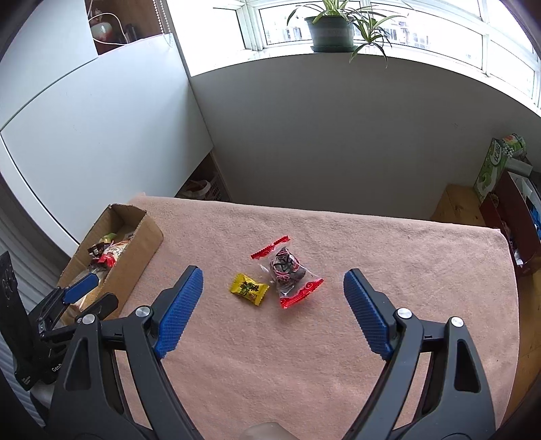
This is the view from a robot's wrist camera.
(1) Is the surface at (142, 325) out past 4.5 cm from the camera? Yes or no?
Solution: Yes
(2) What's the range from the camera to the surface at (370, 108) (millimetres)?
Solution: About 528 mm from the camera.
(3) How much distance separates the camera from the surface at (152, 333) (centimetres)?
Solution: 6.1 cm from the camera.
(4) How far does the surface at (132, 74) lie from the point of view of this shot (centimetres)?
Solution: The surface at (132, 74) sits about 38.8 cm away.
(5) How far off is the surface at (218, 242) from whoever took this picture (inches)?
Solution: Somewhere near 12.3 in.
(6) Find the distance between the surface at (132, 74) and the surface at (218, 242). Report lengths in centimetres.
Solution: The distance is about 53.9 cm.
